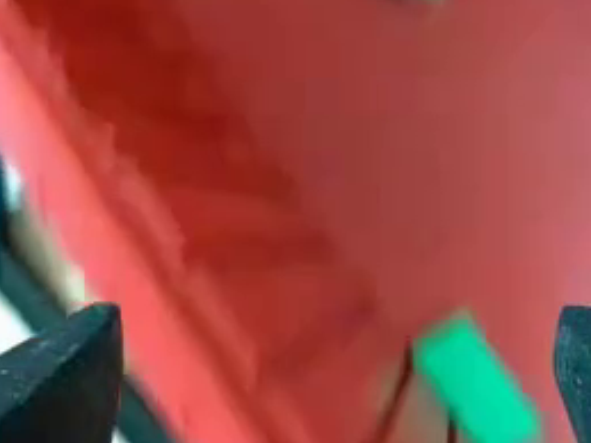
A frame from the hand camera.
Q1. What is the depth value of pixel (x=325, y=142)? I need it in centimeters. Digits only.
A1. 37.1

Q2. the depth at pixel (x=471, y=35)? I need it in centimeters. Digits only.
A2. 35.7

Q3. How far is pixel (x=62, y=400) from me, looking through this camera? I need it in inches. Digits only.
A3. 3.3

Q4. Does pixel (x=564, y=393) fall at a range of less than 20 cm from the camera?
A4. yes

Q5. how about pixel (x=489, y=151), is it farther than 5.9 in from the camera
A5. yes

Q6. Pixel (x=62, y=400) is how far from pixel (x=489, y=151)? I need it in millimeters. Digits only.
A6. 302

